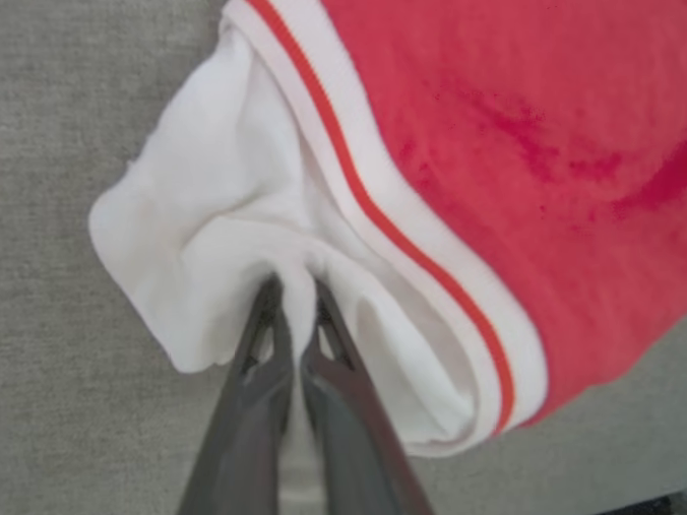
Am I right that the surface at (580, 134) is closer to the camera than the surface at (143, 8), or not?
A) Yes
B) No
Answer: B)
I want to know how far the surface at (636, 152) is from the surface at (26, 294).
A) 18.5 cm
B) 9.4 cm
Answer: A)
camera to the surface at (21, 398) distance pls
A) 1.4 cm
B) 12.6 cm
C) 2.9 cm
D) 6.0 cm
Answer: B)
